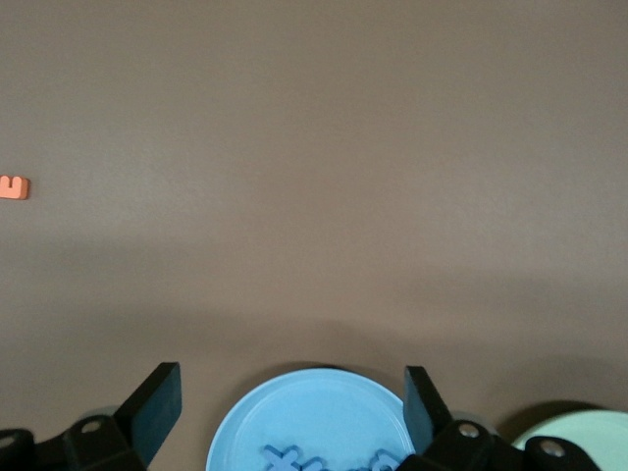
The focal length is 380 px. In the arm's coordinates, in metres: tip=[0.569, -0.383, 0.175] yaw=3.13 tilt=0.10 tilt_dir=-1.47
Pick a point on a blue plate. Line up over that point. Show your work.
Blue plate: pixel (321, 417)
Where the gripper would land: (308, 310)
Offset right in the picture ≈ 0.010 m
Offset up in the picture ≈ -0.097 m
Picture right, in the arm's axes = (cos(yaw), sin(yaw)) = (cos(3.13), sin(3.13)) = (-1.000, 0.012)
Picture up, in the arm's axes = (-sin(yaw), cos(yaw)) = (-0.012, -1.000)
Move = offset right · picture right + offset up · picture up = 0.010 · (-1.000, 0.012) + (-0.097) · (-0.012, -1.000) = (-0.009, 0.097) m
New position = tip + move = (0.569, -0.383) + (-0.009, 0.097) = (0.560, -0.286) m
Length of the move = √((-0.009)² + 0.097²) = 0.097 m
Lined up to begin with (within 0.02 m)? 0.097 ≥ 0.02, so no
